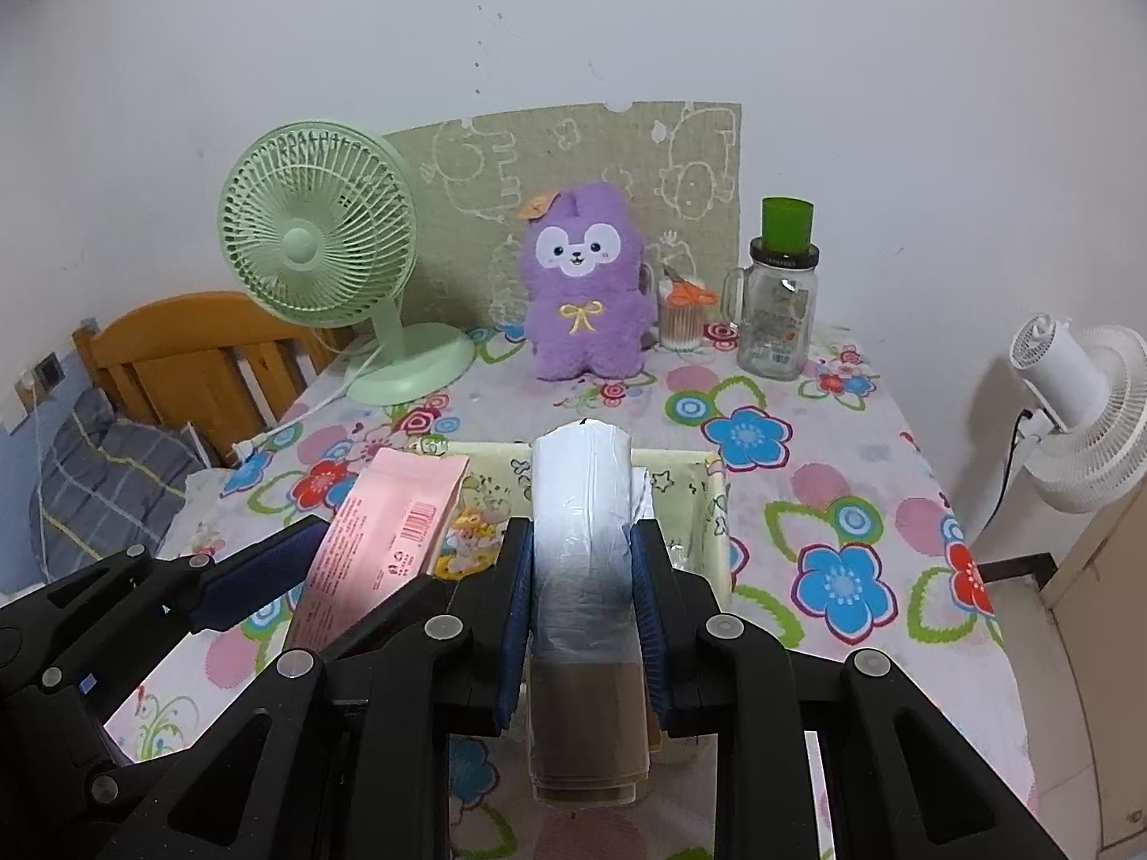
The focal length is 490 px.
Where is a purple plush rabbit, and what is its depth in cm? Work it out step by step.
Location: (586, 282)
Opposite edges: (528, 288), (641, 277)
Size in the image = √((641 - 528)² + (288 - 277)²) = 114 px
Actual size ≈ 12.2 cm
Depth = focal length · actual size / size in the image = 490 · 12.2 / 114 = 52.4 cm
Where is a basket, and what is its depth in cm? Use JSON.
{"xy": [708, 496], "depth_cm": 25.3}
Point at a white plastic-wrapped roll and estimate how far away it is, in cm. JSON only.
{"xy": [583, 503], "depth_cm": 11.7}
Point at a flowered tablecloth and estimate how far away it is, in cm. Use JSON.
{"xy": [823, 503], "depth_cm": 35.0}
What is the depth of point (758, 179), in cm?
49.9
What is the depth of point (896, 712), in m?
0.052
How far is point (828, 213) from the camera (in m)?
0.507
